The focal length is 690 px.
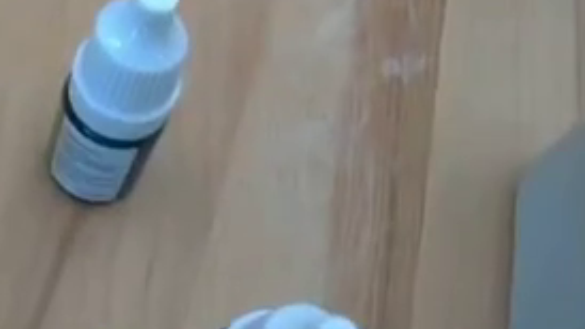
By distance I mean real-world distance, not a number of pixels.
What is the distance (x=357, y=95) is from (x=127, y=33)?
0.081 m

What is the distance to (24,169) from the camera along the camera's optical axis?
0.125 m

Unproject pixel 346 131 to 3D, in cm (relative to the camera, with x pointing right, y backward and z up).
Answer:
(1.1, -16.4, 0.7)

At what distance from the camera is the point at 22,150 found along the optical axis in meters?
0.127

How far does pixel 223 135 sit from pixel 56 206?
4.0cm

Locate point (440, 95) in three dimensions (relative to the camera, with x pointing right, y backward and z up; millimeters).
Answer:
(35, -183, 17)

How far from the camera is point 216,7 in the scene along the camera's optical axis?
0.165m

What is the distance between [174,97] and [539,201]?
94 mm

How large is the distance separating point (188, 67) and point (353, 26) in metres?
0.048

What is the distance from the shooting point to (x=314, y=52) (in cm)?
17.1

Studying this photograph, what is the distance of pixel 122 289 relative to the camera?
4.82 inches

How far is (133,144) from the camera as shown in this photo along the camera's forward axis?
0.112 metres

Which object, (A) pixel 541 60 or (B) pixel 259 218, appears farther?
(A) pixel 541 60

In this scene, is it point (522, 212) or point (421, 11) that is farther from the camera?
point (421, 11)

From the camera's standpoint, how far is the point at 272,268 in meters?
0.138

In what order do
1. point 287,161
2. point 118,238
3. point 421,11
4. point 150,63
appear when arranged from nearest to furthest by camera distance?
point 150,63
point 118,238
point 287,161
point 421,11

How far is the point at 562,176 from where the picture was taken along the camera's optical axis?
0.525 ft

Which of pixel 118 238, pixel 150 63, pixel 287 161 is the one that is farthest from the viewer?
pixel 287 161

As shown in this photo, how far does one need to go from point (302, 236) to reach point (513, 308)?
0.050 metres

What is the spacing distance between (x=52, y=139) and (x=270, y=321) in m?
0.060

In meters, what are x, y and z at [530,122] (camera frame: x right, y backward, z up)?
(0.059, -0.192, 0.010)

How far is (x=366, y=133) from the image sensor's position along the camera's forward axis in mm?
166

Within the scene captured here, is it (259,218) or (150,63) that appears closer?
(150,63)
